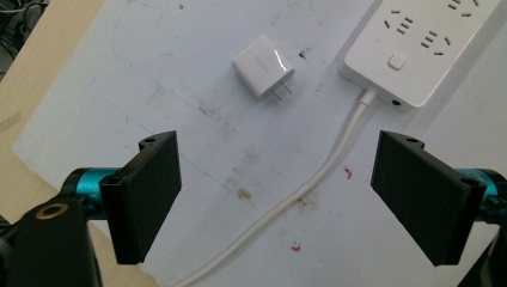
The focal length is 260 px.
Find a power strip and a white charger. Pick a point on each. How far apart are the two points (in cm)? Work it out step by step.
Power strip: pixel (417, 34), depth ≈ 23.9 cm
White charger: pixel (264, 68), depth ≈ 26.1 cm
Offset across the image ≈ 14.4 cm
Depth offset = 26.1 - 23.9 = 2.2 cm
Total distance = √(offset across the image² + depth offset²) = √(14.4² + 2.2²) = 14.6 cm
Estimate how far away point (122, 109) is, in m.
0.308
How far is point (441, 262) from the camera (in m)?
0.074
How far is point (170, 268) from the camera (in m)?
0.292
